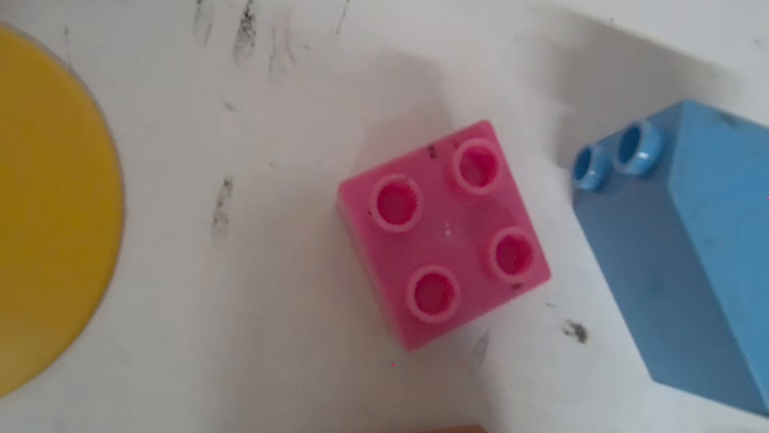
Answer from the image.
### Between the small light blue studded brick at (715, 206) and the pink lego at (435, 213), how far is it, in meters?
0.050 m

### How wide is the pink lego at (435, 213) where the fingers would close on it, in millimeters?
32 mm

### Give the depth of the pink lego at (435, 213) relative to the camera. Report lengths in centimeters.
8.9 cm

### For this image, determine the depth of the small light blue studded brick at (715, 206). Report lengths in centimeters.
8.5 cm

